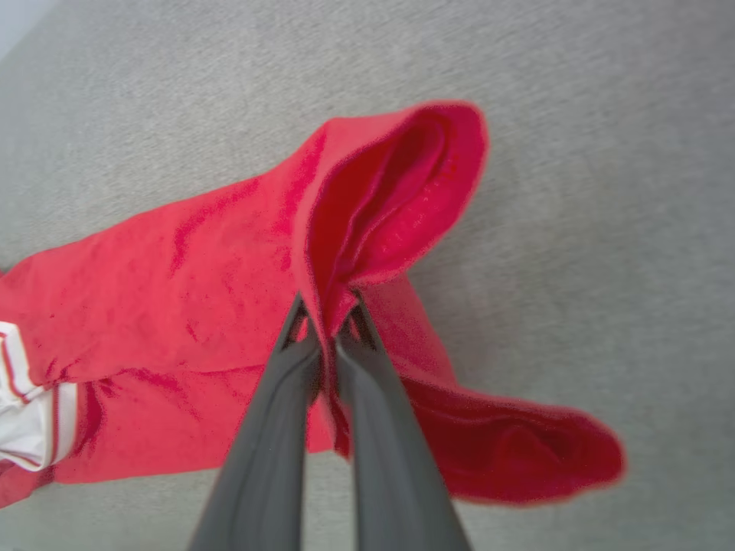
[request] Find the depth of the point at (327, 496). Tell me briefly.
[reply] It's roughly 0.187 meters from the lens.
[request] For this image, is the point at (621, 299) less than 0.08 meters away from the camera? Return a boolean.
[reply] False
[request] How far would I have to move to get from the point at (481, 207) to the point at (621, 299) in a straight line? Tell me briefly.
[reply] 0.061 meters or so.
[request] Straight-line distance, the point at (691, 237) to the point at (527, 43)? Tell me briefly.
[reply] approx 0.098 meters
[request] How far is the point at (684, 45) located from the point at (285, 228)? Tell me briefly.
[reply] I get 0.172 meters.
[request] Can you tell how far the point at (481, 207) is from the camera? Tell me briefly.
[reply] 0.163 meters from the camera.
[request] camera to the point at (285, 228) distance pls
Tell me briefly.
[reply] The depth is 0.179 meters.
